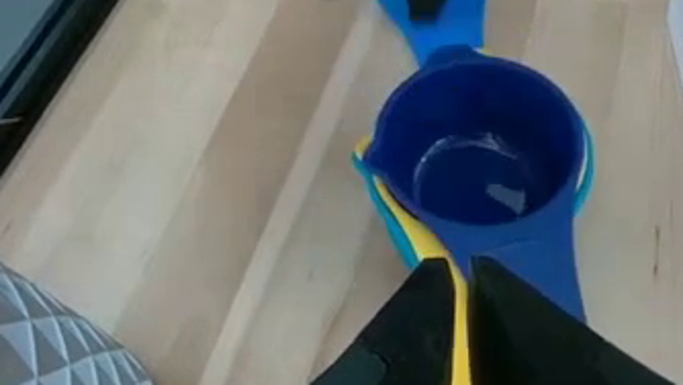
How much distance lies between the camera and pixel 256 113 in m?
0.34

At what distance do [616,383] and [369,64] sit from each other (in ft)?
0.97

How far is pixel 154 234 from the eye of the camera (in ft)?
1.03

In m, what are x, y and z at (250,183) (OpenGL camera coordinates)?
(-0.043, 0.005, -0.320)

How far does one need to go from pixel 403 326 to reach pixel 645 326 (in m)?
0.21

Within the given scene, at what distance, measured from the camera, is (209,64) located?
0.36 m

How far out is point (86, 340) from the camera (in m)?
0.22

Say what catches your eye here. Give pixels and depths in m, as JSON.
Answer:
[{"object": "dark blue measuring cup", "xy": [479, 160], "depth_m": 0.277}]

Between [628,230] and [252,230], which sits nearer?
[628,230]

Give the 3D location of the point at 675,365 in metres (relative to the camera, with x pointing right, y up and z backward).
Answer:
(0.128, -0.066, -0.246)

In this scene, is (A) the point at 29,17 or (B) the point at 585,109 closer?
(B) the point at 585,109

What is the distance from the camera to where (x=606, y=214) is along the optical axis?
0.28 meters

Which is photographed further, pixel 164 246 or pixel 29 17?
pixel 29 17

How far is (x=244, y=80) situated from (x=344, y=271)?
125mm

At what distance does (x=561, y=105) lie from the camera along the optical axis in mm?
242

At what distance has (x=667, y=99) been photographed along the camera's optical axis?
305 millimetres

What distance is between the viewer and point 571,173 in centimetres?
22.7

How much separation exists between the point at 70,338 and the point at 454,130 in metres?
0.16
